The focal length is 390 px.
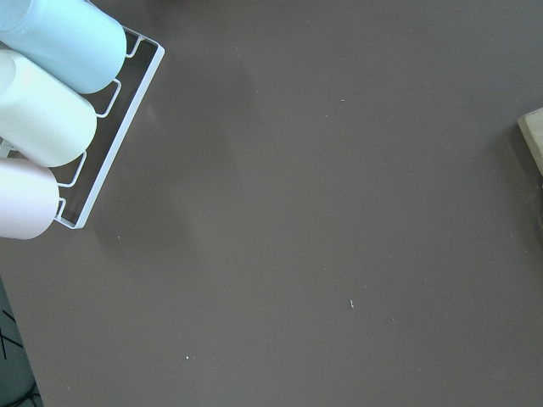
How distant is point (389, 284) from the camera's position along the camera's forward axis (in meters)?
0.396

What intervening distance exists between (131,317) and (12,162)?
0.205m

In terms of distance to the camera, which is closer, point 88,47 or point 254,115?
point 88,47

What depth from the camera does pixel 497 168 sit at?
0.380 meters

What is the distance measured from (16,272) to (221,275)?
256 millimetres

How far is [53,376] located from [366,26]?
20.67 inches

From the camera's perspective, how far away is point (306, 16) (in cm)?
41.4

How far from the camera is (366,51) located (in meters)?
0.403

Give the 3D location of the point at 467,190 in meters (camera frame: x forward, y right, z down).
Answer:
(0.385, 0.190, -0.015)

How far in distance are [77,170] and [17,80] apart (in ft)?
0.555

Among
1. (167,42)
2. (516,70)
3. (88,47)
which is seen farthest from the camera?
(167,42)

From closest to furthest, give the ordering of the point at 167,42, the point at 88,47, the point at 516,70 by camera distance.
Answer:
the point at 88,47
the point at 516,70
the point at 167,42

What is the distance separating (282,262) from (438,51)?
10.38 inches

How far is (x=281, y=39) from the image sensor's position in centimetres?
41.8

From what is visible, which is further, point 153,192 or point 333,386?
point 153,192

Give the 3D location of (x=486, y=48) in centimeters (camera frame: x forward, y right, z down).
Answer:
(38.3, 20.9, -15.3)

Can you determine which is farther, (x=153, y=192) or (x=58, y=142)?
(x=153, y=192)

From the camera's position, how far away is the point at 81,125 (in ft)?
1.147

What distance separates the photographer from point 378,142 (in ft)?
1.312

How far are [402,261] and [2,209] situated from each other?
1.201 feet

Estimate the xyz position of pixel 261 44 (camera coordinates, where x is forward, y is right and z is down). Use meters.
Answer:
(0.422, -0.011, -0.173)

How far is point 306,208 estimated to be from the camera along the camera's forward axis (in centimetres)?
41.2

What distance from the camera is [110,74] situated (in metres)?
0.352
